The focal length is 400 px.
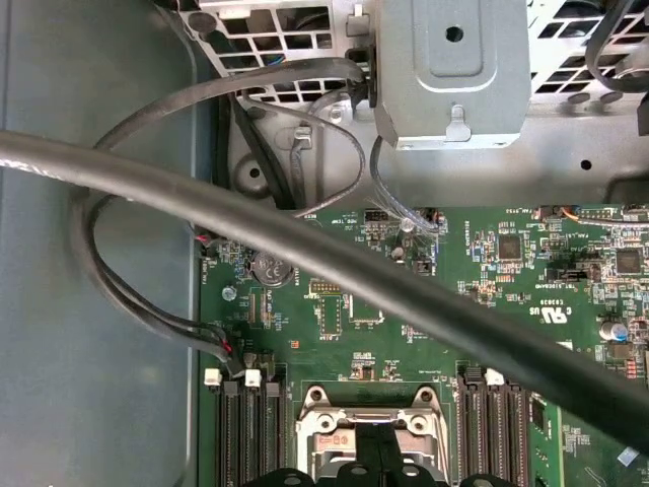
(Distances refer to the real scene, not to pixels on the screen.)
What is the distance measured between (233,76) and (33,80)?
0.184ft

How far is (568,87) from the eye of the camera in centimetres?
20.9

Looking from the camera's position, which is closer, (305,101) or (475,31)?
(475,31)

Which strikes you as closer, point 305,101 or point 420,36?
point 420,36

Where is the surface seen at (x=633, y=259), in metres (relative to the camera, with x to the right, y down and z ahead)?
(0.155, 0.005, 0.199)

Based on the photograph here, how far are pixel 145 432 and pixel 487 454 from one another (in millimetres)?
159

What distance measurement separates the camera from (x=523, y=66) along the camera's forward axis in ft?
0.42

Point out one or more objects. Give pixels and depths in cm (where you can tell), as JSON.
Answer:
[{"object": "metal drive cage", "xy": [452, 70], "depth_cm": 13.1}, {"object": "thick black cable", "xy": [304, 249]}, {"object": "socket bracket", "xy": [336, 442], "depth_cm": 19.7}]

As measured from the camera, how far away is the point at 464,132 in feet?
0.42

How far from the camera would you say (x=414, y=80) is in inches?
5.18

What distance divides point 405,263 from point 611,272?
104 mm

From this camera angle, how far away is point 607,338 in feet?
0.64

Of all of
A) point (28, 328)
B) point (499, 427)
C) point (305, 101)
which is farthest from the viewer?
point (305, 101)

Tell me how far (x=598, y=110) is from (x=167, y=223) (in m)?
0.24

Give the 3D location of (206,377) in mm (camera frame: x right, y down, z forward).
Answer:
(-57, 63, 193)

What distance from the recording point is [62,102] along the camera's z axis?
0.12 m

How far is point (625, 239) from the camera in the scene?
20.0 centimetres

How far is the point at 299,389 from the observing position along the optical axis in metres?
0.21
